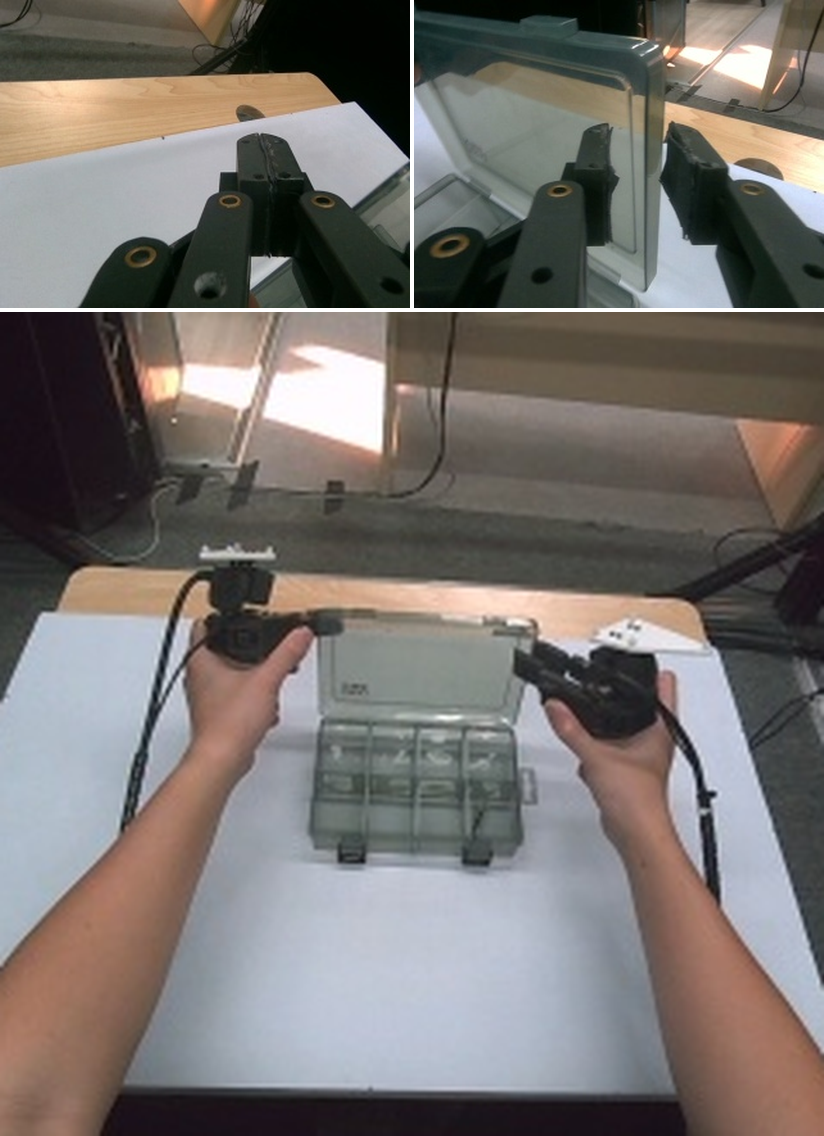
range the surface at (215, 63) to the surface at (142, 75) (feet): 1.2
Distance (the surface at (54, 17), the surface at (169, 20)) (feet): 2.2
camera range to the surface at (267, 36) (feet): 4.5
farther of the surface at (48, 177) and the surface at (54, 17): surface at (54, 17)
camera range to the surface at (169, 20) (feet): 6.0
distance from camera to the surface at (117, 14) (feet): 5.4
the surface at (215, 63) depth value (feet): 4.8
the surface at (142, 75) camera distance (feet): 4.7
